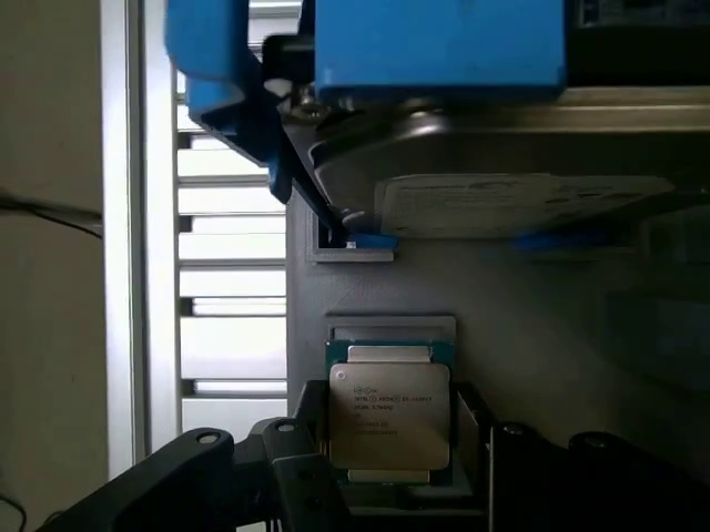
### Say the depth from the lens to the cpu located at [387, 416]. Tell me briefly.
Close to 141mm.

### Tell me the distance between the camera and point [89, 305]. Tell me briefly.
It's 1075mm away.

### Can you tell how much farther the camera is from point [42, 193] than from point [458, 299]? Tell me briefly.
Around 894mm deeper.

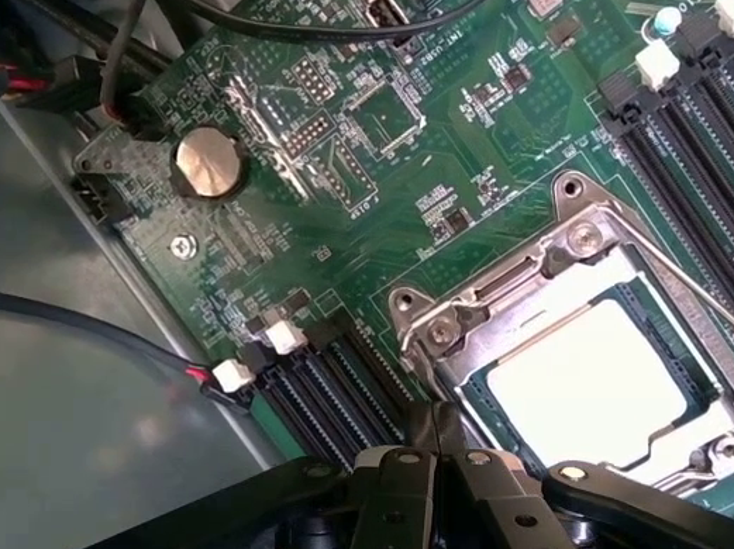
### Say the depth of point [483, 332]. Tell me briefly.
Close to 151mm.

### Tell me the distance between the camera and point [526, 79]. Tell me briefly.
It's 143mm away.

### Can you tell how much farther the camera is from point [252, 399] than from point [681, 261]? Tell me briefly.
Around 33mm deeper.

